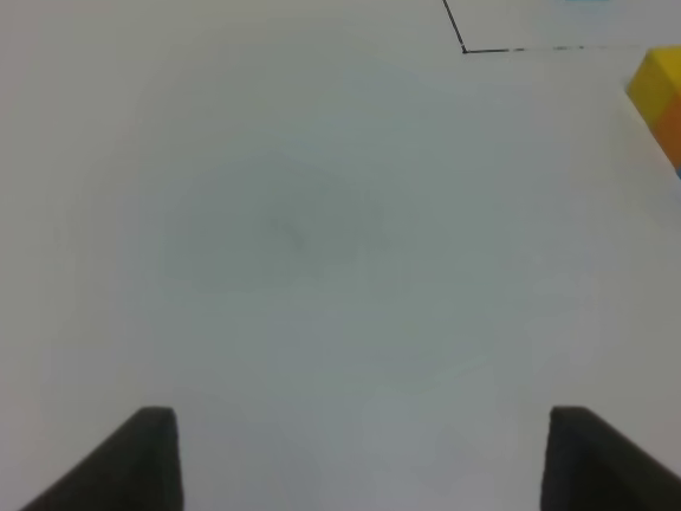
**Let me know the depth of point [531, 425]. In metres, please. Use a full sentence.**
Point [531, 425] is at a depth of 0.362 m.

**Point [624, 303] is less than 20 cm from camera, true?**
no

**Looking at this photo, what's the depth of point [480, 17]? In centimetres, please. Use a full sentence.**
The distance from the camera to point [480, 17] is 55.2 cm.

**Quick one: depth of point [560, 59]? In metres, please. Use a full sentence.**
Along the camera's viewing axis, point [560, 59] is 0.532 m out.

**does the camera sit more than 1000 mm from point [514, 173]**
no

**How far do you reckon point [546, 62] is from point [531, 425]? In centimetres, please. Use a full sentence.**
Going straight from point [546, 62] to point [531, 425] covers 28.8 cm.

